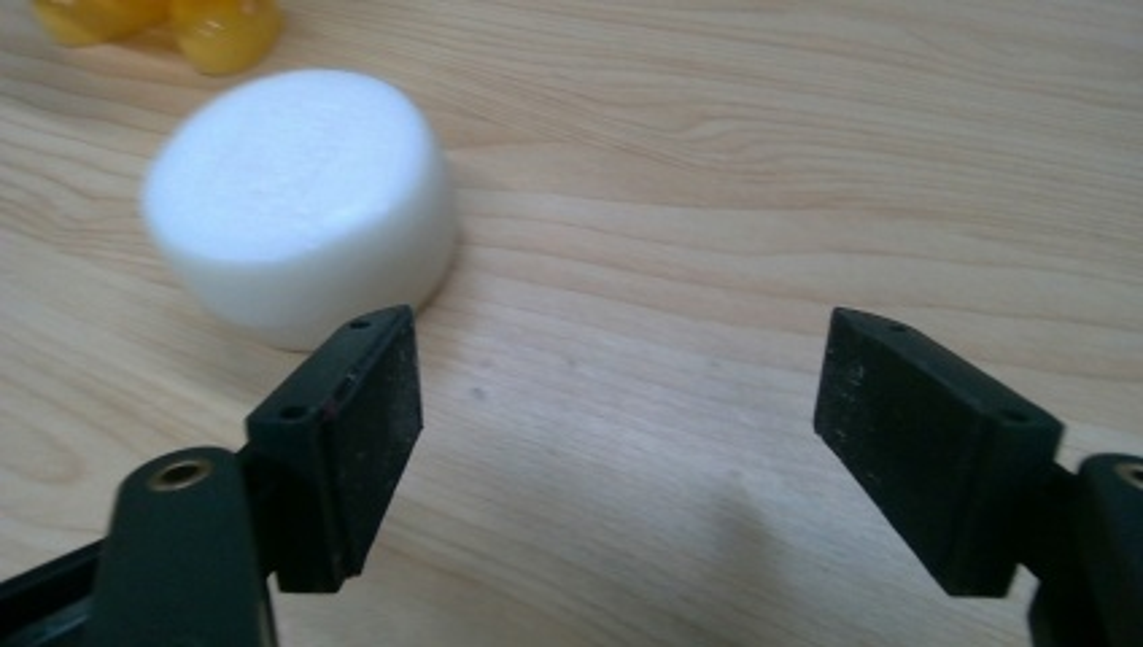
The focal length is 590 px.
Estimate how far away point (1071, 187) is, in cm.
16.8
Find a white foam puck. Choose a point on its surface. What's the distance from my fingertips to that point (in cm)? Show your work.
Where the fingertips would meet: at (616, 357), depth: about 11.2 cm
White foam puck: at (297, 203), depth: about 11.9 cm
Forward = object depth - fingertip depth = 11.9 - 11.2 = 0.7 cm
Right of the fingertips: about -6.4 cm
Down from the fingertips: about -3.1 cm
Distance = sqrt(forward^2 + right^2 + down^2) = sqrt(0.7^2 + (-6.4)^2 + (-3.1)^2) = 7.1 cm
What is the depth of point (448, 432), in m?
0.130
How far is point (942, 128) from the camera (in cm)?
18.3
